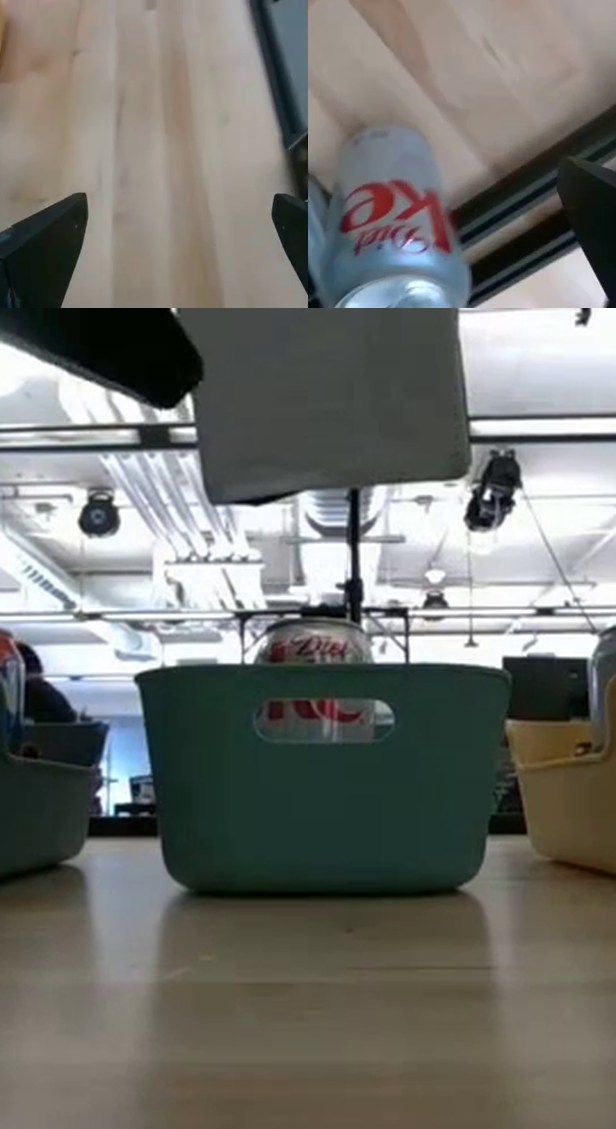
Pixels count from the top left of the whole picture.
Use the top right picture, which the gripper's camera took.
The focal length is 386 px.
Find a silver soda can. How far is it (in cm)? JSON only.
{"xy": [386, 229], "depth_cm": 15.8}
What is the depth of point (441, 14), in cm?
22.3
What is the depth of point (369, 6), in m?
0.219
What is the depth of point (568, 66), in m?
0.243
